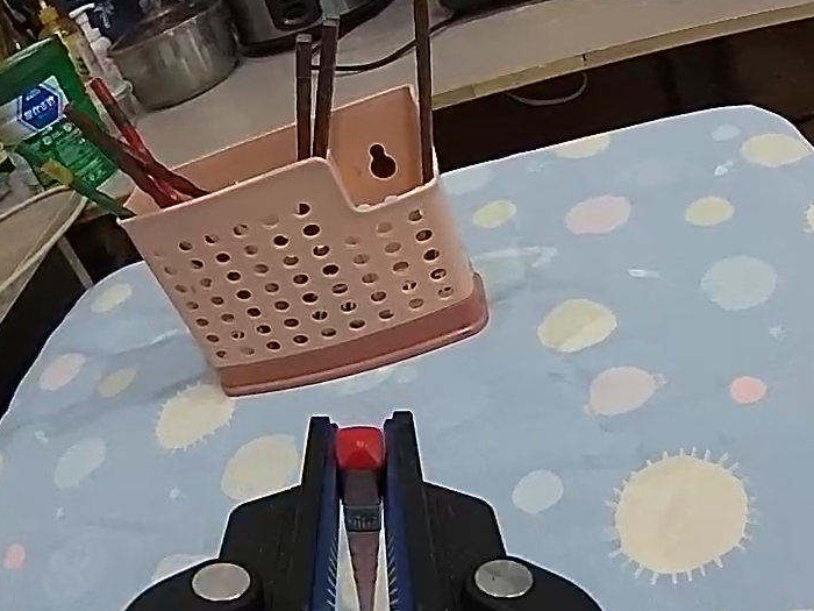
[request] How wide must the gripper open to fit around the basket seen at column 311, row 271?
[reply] 18.1 cm
